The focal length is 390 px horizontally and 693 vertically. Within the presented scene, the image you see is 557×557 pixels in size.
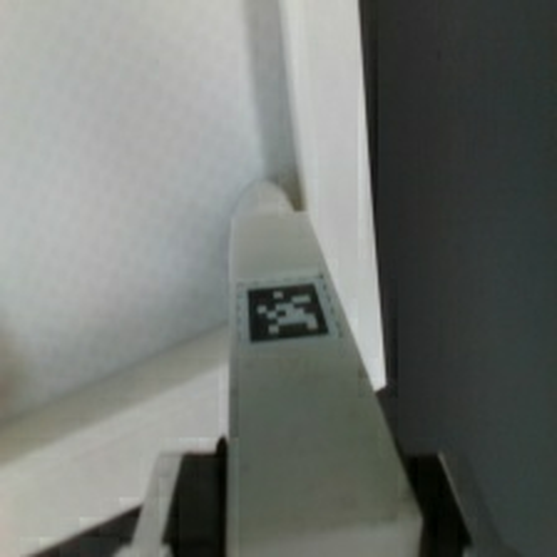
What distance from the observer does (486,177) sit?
0.654ft

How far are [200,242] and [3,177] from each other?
0.085m

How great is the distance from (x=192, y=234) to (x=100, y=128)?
0.153 ft

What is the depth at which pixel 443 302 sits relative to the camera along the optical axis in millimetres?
210

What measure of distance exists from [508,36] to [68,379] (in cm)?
23.0

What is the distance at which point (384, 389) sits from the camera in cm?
21.5

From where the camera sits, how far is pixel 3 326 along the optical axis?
0.597 feet

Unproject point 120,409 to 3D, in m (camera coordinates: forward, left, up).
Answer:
(0.173, 0.071, -0.033)

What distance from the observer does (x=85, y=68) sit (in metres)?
0.166

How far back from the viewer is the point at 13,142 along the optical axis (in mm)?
168

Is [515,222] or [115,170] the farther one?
[515,222]

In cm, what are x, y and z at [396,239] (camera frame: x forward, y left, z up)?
(20.0, -5.8, 1.0)

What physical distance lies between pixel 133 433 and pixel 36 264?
0.063 meters

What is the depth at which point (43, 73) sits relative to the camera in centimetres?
16.5

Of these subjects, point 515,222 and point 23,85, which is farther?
point 515,222

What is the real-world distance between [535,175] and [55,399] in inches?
9.78

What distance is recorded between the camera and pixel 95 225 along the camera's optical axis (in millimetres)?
179

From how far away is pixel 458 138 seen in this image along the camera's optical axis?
0.193 metres

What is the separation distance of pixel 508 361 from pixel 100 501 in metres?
0.215

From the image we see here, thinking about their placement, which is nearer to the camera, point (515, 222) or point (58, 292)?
point (58, 292)

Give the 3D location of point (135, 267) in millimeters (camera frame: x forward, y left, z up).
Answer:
(185, 69, 2)
